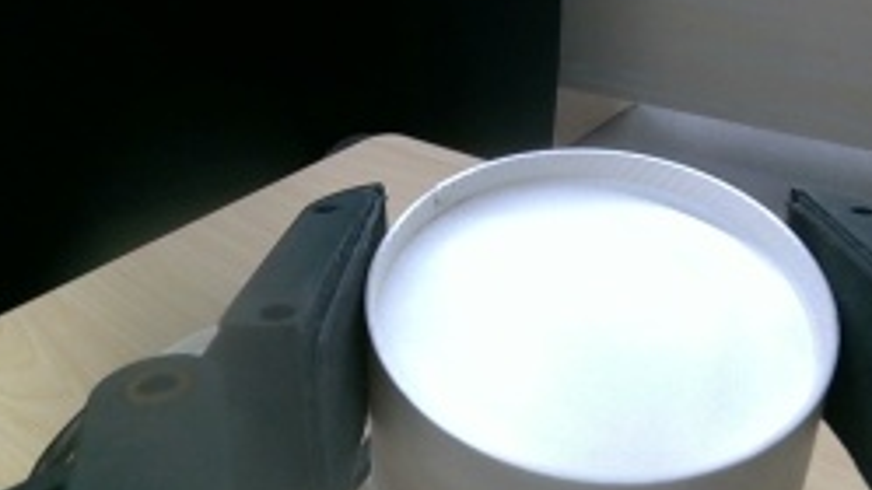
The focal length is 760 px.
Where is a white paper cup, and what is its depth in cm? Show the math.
Location: (604, 320)
Edge pixels: (372, 383), (828, 383)
Size in the image = 828 - 372 = 456 px
Real size ≈ 4.6 cm
Depth = focal length · real size / size in the image = 760 · 4.6 / 456 = 7.7 cm
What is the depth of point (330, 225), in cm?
8.9
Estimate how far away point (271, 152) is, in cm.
111.2
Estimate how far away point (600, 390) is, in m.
0.077
